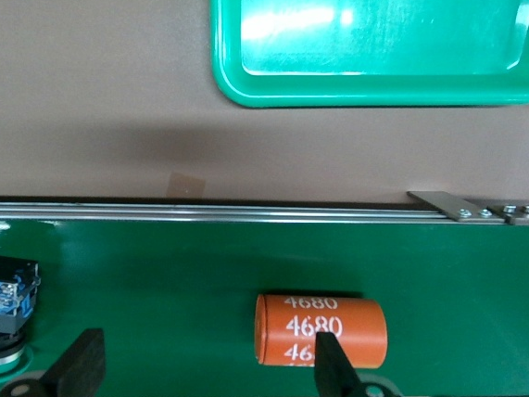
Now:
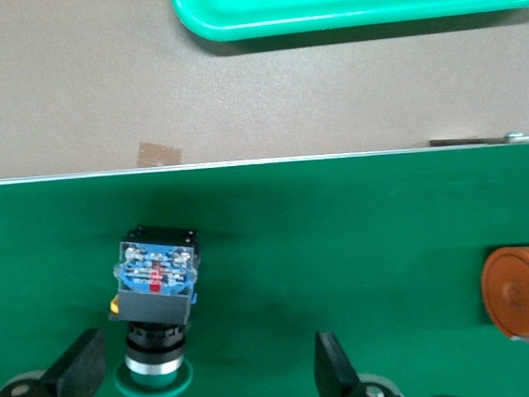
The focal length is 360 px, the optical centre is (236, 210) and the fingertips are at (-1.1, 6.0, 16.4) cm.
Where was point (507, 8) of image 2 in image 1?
[499, 104]
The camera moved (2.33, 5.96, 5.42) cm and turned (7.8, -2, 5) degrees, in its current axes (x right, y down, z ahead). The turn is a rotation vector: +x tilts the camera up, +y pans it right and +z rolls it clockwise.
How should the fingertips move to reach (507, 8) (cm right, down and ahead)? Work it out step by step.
In image 1: (499, 104)
Lens distortion: small
With the camera's turn undone = (499, 104) rotated by (-7.8, 2, -5) degrees = (501, 131)
Shift in y = 131 - 8 = 123 px
Pixels from centre = 131 - 210 = -79 px
Depth = (focal length * move down - pixels from centre * move ahead) / shift = (360 * 5.96 - (-79) * 5.42) / 123 = (2145.6 - (-428.18)) / 123 = 2573.78 / 123 = 20.9 cm
Right of the camera = (x - centre x) * depth / focal length = (507 - 236) * 20.9 / 360 = 15.7 cm
Down from the camera = (y - centre y) * depth / focal length = (8 - 210) * 20.9 / 360 = -11.7 cm
From the fingertips = (right, down, depth) - fingertips = (15.7, -11.7, 20.9) - (-1.1, 6.0, 16.4) = (16.8, -17.7, 4.5) cm
Would closing now pinch that exact spot? no
